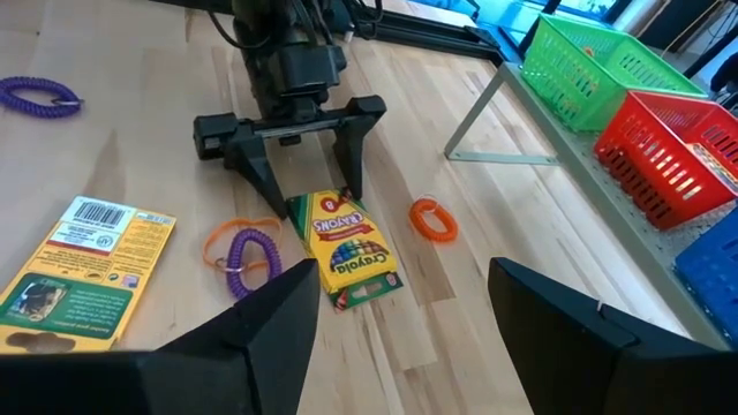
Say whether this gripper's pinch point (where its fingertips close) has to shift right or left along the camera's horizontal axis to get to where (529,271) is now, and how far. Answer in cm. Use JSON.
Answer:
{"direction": "right", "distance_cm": 2.8}

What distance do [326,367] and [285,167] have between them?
0.20 m

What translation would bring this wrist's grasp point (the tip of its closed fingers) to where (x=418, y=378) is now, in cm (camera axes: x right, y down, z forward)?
(2.1, 11.8, 18.2)

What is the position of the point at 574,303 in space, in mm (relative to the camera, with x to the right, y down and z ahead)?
(40, 20, 75)

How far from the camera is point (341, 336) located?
0.955 ft

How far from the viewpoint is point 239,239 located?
291mm

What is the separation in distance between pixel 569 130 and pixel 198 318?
343mm

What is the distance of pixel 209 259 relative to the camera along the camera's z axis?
0.29m

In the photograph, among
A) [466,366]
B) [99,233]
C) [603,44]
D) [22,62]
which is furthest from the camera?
[603,44]

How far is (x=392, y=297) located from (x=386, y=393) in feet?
0.26

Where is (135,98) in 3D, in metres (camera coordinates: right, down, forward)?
(-0.238, -0.104, 0.363)

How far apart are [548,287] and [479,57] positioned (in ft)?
2.33

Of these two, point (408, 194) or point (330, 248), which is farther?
point (408, 194)

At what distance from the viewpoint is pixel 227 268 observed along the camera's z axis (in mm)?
280

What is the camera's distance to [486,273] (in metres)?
0.38

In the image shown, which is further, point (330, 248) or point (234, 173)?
point (234, 173)

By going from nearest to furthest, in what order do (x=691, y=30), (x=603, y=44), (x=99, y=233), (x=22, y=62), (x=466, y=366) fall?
(x=99, y=233) → (x=466, y=366) → (x=22, y=62) → (x=603, y=44) → (x=691, y=30)

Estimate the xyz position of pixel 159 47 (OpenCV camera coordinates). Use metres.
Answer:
(-0.248, -0.178, 0.420)

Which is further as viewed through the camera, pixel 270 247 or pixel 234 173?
pixel 234 173

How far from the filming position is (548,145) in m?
0.60

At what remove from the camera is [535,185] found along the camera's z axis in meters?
0.52

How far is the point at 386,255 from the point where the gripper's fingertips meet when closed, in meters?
0.23

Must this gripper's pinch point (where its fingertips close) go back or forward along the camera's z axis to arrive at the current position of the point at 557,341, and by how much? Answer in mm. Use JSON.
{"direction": "back", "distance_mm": 35}

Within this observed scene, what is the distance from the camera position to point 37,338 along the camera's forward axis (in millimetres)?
215

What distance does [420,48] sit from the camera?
650 mm

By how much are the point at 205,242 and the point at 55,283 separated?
0.308 feet

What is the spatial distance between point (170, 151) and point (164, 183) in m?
0.04
